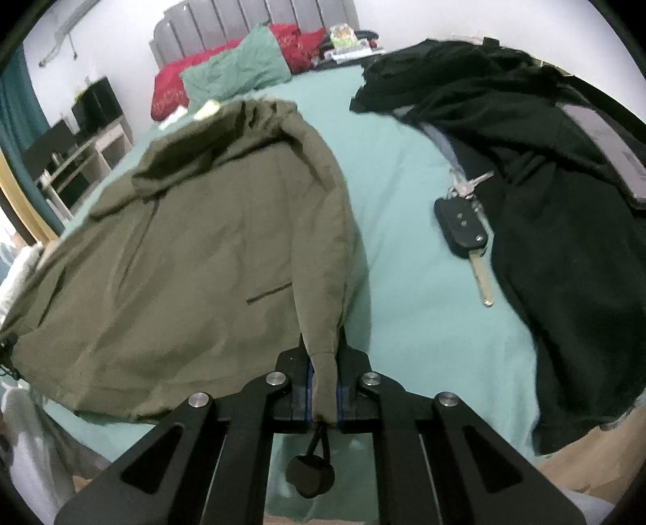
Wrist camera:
Using depth, how far is the spot at x=416, y=161 from the spot at x=189, y=215? Use centimetres.

28 cm.

Verify: the spot at x=359, y=81 has smaller depth from the camera than the spot at x=382, y=324. (yes/no)

No.

Report the depth value at the spot at x=189, y=215. Use centimetres.

28 cm.

